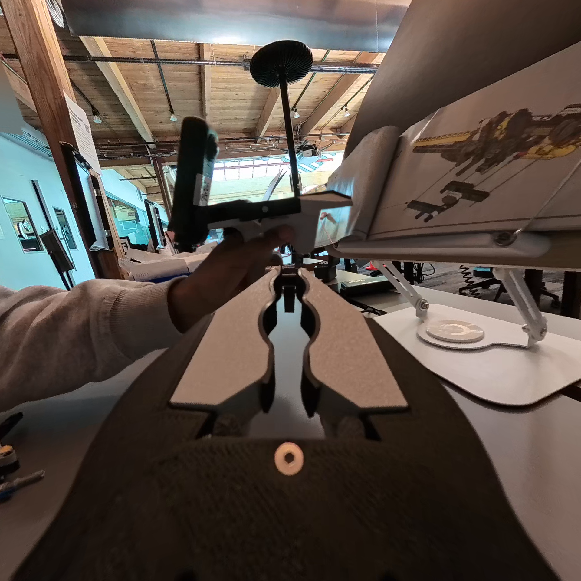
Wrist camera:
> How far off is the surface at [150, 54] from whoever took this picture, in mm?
I'd say 3280 mm.
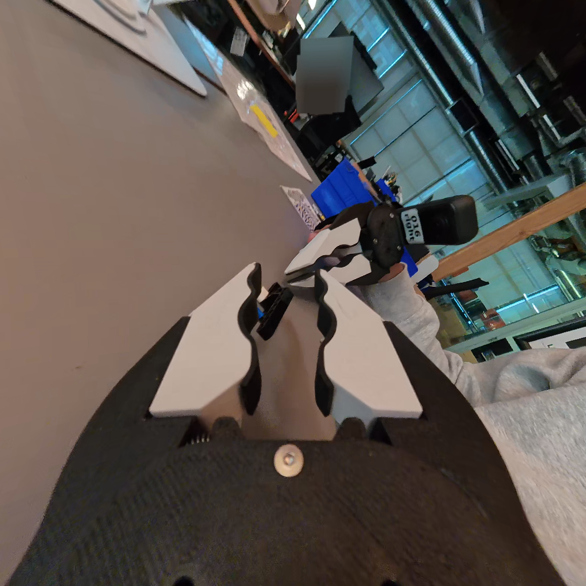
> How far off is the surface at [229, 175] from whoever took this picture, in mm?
I'd say 293 mm.
